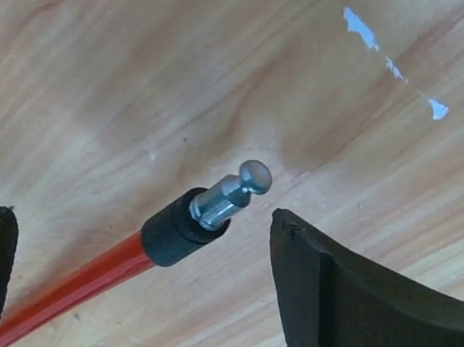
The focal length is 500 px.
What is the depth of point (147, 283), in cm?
20.7
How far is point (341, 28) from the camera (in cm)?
14.0
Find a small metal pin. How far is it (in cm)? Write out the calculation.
Position in the image: (218, 203)
Opposite edges: (196, 220), (266, 167)
Span in pixels = sqrt((266 - 196)**2 + (220 - 167)**2) = 88 px
Actual span ~ 2.5 cm
Depth = focal length * actual span / span in pixels = 500 * 2.5 / 88 = 14.2 cm
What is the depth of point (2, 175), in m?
0.202
